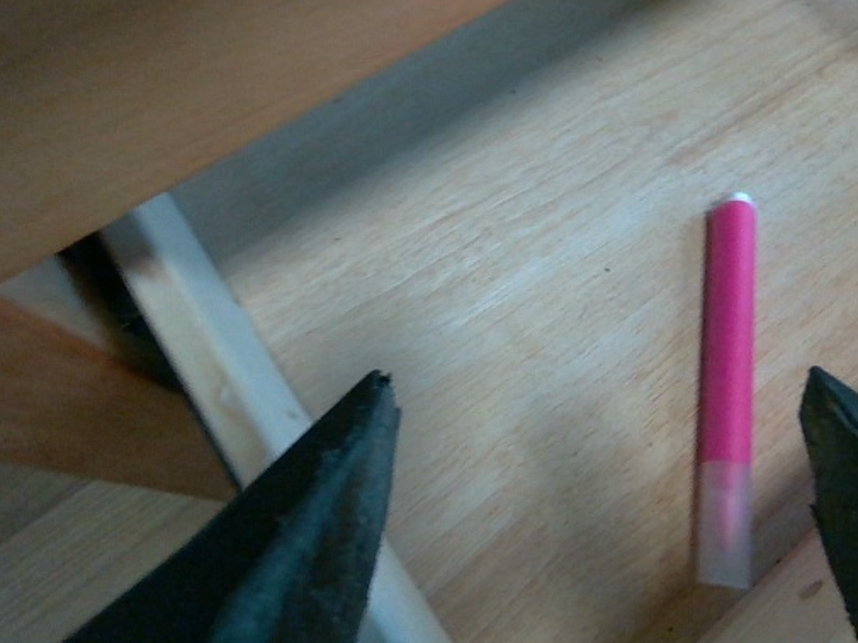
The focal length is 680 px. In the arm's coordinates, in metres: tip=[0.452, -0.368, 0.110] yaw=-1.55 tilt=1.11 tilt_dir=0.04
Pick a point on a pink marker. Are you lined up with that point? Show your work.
Pink marker: at (724, 409)
Spot straight below the gripper: (560, 555)
Offset right in the image ≈ 0.055 m
Offset up in the image ≈ 0.044 m
Image right, in the arm's axes = (cos(yaw), sin(yaw)) = (cos(-1.55), sin(-1.55)) = (0.021, -1.000)
Image up, in the arm's axes = (-sin(yaw), cos(yaw)) = (1.000, 0.021)
Move = offset right × image right + offset up × image up = 0.055 × (0.021, -1.000) + 0.044 × (1.000, 0.021) = (0.045, -0.054) m
New position = tip + move = (0.452, -0.368) + (0.045, -0.054) = (0.497, -0.422) m
Length of the move = √(0.045² + (-0.054)²) = 0.070 m
Lined up (within 0.02 m)? 0.070 ≥ 0.02, so no
